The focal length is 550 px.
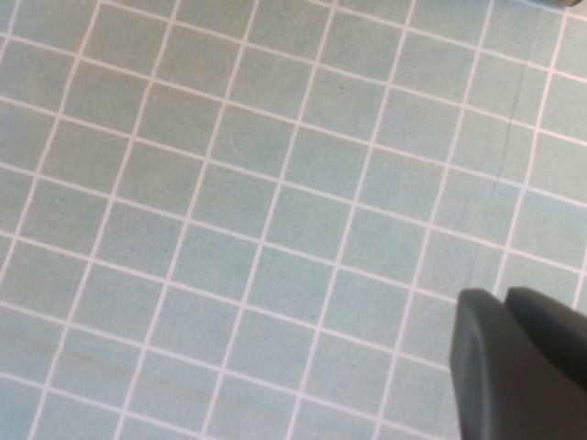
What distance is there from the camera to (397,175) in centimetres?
35.2

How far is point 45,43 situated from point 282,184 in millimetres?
178

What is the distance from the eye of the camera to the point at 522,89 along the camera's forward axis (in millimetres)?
360

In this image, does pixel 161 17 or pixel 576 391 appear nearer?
pixel 576 391

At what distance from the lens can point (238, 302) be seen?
0.342 meters

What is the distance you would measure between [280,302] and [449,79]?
0.180 metres

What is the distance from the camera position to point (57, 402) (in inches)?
13.16

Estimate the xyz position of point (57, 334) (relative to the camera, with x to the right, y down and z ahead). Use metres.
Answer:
(-0.141, 0.062, 0.339)

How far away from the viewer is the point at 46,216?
0.348 m

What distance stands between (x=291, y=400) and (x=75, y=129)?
0.216 m

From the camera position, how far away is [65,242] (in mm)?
346

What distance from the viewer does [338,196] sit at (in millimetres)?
351

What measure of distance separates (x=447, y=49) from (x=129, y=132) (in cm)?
21.1

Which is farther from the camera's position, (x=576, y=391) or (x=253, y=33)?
(x=253, y=33)

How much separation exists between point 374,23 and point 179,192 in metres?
0.168

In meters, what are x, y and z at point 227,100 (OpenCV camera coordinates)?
(-0.040, -0.084, 0.358)

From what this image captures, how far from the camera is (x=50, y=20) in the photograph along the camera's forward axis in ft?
1.190

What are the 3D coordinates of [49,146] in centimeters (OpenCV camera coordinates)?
(-15.2, -5.4, 35.3)

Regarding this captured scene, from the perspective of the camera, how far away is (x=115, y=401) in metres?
0.334

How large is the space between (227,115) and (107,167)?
8.2cm

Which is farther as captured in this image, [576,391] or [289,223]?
[289,223]
